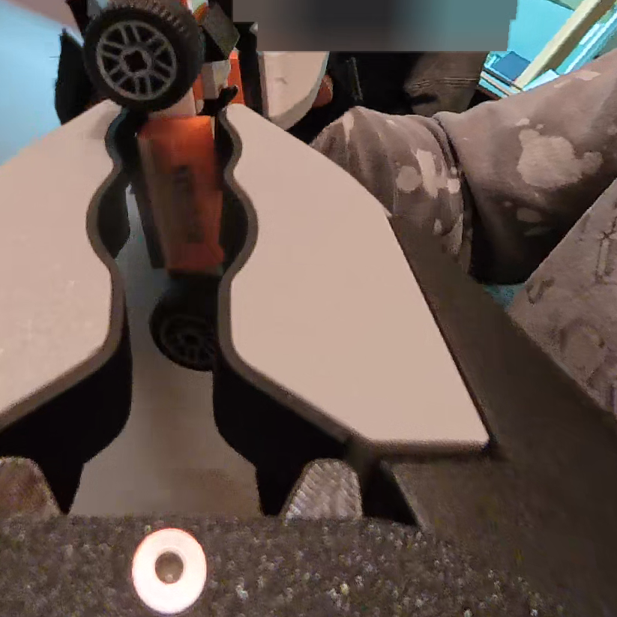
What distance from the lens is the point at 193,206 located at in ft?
0.404

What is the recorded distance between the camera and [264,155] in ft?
0.346

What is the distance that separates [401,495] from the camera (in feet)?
0.225

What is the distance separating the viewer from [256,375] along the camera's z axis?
0.074m

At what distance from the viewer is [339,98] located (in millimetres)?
868

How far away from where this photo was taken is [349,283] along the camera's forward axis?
0.285ft

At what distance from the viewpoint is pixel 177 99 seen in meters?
0.099
